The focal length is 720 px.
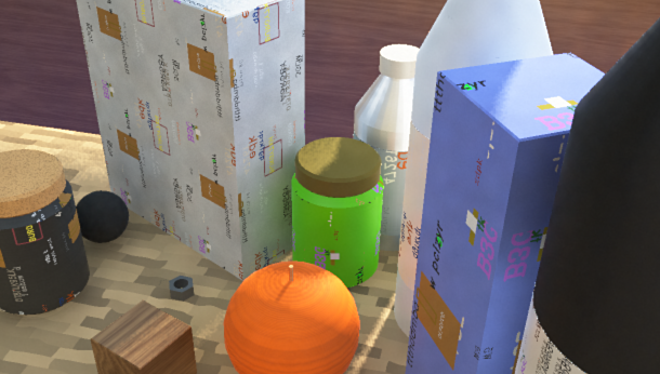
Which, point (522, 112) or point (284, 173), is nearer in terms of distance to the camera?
point (522, 112)

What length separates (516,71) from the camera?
1.028ft

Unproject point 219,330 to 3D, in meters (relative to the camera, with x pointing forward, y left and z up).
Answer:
(0.475, 0.073, -0.095)

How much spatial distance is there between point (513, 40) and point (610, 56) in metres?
0.50

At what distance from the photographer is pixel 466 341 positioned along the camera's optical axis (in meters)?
0.33

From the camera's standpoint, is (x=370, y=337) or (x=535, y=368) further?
(x=370, y=337)

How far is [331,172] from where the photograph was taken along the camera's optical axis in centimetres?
46.3

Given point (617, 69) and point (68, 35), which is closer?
point (617, 69)

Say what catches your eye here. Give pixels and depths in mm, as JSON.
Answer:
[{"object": "box", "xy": [197, 97], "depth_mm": 458}, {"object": "nut", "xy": [181, 288], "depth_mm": 509}, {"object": "ball", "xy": [102, 216], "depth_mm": 526}, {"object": "block", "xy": [145, 357], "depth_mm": 400}]

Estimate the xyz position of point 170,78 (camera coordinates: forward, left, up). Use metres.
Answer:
(0.470, 0.104, 0.071)

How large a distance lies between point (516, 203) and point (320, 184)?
0.20m

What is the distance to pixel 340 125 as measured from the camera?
0.93 m

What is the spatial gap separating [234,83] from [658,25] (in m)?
0.27

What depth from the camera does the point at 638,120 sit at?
20.5cm

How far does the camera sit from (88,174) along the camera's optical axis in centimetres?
63.2

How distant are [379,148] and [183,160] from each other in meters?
0.14

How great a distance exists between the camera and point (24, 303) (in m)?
0.47

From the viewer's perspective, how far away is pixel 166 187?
0.53 m
